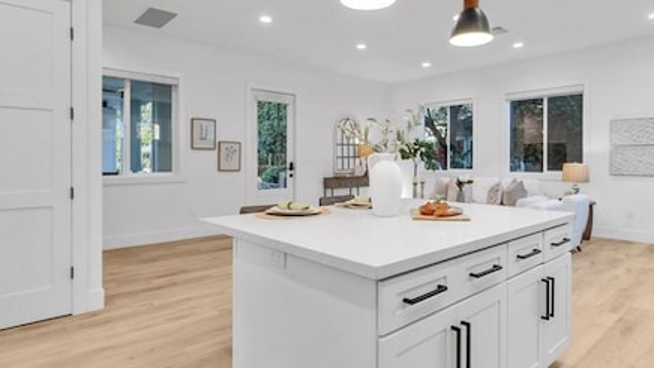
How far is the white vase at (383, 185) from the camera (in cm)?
206.4
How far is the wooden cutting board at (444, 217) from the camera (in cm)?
195.0
